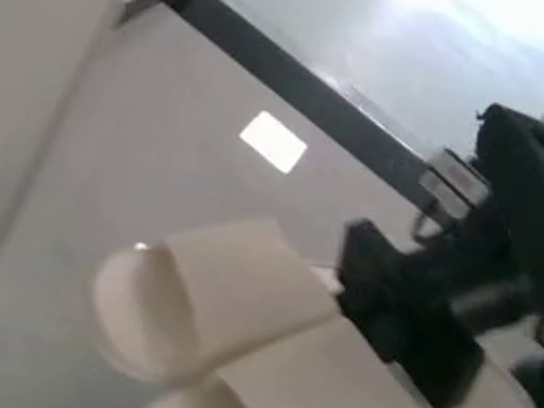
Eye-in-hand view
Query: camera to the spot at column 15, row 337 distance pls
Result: about 80.2cm
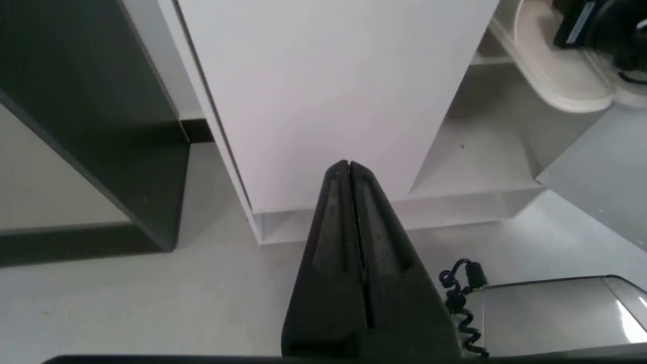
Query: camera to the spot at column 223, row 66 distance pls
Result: about 24.3cm
